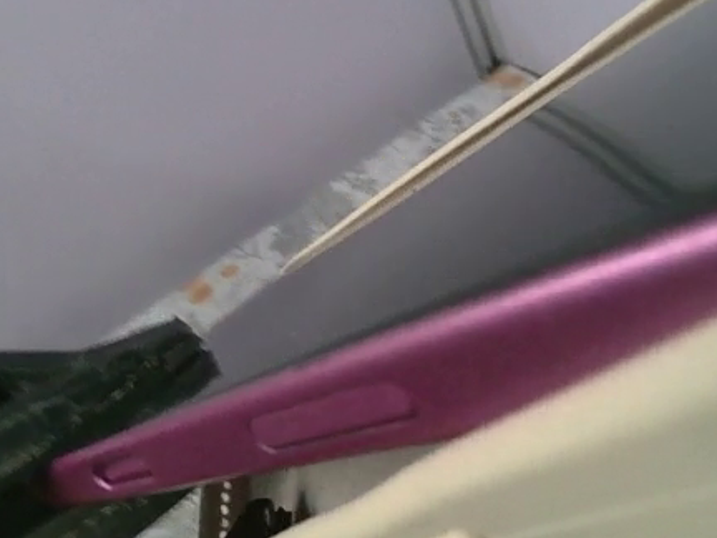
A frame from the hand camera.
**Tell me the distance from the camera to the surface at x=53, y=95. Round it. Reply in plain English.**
Roughly 69cm.

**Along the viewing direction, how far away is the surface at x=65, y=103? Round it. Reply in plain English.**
Maybe 70cm.

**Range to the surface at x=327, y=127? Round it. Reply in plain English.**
It's about 83cm away.

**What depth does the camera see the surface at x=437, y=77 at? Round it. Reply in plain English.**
Approximately 86cm.

